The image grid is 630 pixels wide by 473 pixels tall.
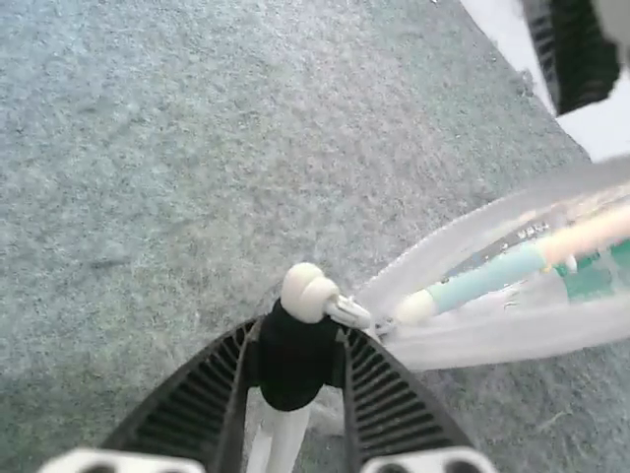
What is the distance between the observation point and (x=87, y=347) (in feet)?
0.63

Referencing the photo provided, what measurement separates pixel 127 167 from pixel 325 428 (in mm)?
169

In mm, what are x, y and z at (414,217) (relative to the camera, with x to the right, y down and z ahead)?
(59, -13, 289)

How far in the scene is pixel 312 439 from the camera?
0.20 m

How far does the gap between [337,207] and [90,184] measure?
0.444 feet

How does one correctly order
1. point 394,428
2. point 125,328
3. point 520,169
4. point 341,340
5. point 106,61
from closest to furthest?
point 394,428
point 341,340
point 125,328
point 106,61
point 520,169

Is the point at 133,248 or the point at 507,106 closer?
the point at 133,248

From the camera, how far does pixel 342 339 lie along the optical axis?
4.72 inches

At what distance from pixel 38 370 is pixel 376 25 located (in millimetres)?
353

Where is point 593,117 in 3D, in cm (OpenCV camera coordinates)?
(26.1, -11.5, 43.1)

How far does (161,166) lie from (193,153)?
2.0 cm

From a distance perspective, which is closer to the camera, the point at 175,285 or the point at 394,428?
the point at 394,428

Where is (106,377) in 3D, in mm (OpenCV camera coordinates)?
(-92, 60, 189)

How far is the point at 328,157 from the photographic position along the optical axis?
0.29m

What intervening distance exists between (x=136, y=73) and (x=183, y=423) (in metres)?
0.25

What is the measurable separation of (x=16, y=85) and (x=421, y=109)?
269 mm

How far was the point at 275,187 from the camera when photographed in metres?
0.27

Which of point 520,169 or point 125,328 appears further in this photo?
point 520,169

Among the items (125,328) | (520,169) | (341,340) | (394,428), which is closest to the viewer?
(394,428)

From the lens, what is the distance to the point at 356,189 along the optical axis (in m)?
0.28

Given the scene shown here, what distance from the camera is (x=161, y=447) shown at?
7.7 centimetres

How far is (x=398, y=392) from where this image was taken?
0.317 ft

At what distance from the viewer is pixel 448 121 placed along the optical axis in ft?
1.17
